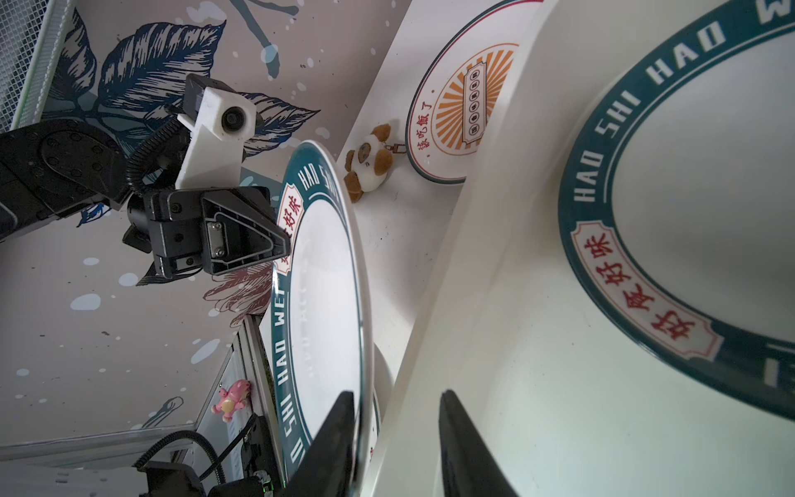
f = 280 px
<question>The small plush toy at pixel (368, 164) is the target. Does the plate at pixel (677, 211) need to go farther from the camera or closer to it to reach it? Answer with one word.</question>
<answer>Farther.</answer>
<question>Should the plate at pixel (677, 211) be moved right or left so that it lands in the horizontal middle of the photo?</question>
<answer>Left.</answer>
<question>To get to the plate at pixel (677, 211) in this view, which way must the small plush toy slide, left or right?</question>
<answer>Right.</answer>
